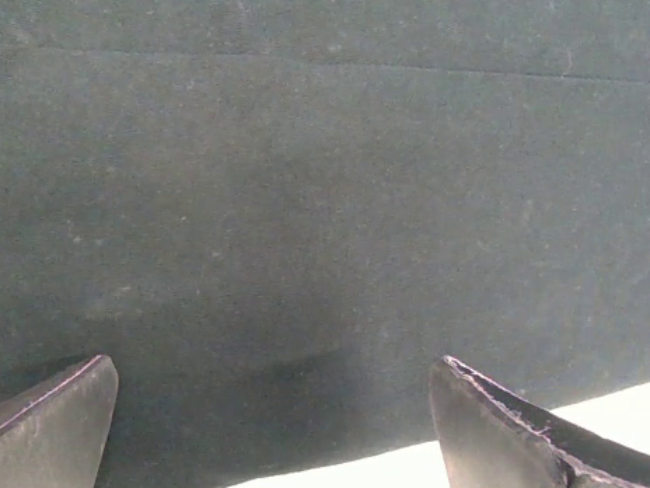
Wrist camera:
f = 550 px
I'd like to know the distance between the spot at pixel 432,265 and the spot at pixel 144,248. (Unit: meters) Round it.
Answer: 0.10 m
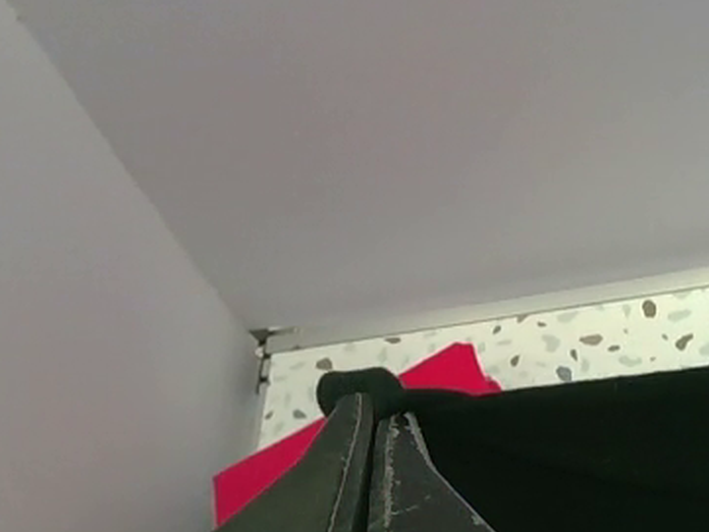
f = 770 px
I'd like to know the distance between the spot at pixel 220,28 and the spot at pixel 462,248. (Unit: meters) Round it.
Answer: 0.29 m
